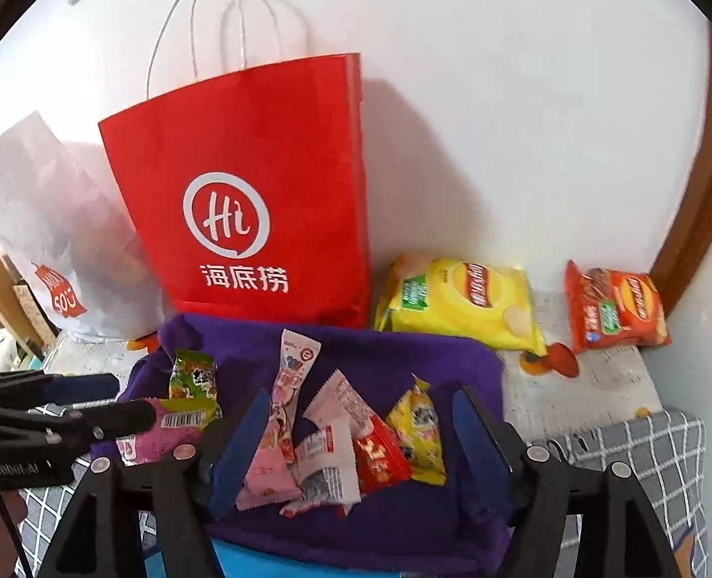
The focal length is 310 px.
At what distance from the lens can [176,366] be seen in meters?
0.232

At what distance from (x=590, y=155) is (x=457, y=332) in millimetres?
261

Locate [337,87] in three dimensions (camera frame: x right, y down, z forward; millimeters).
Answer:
(-11, -120, 159)

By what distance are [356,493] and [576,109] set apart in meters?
0.399

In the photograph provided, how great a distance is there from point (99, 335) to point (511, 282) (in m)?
0.538

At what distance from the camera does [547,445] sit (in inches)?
8.43

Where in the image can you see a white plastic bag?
(61, 227)

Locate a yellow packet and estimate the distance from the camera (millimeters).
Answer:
(419, 420), 206 millimeters

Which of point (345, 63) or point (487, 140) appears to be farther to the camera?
point (487, 140)

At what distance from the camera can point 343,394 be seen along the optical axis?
0.245 meters

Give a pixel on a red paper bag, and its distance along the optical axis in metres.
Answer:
[254,207], 0.231 metres

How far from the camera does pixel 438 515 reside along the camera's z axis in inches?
7.26

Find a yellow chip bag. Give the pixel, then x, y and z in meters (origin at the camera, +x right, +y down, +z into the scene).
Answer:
(462,298), at (0.111, 0.010, 0.314)

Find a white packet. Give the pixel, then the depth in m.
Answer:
[328, 466], 0.184 m

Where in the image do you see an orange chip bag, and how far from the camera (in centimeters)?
(615,309), 29.4 centimeters

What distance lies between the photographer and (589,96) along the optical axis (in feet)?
0.697

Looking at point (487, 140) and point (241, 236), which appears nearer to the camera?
point (241, 236)

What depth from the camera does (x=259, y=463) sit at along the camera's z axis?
0.671ft

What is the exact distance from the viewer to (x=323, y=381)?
11.40 inches

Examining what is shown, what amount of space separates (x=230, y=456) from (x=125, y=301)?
13.01 inches

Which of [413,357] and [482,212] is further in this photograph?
[482,212]

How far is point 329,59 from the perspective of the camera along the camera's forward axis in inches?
5.78

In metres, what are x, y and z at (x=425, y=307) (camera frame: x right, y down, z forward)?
(0.069, 0.018, 0.307)
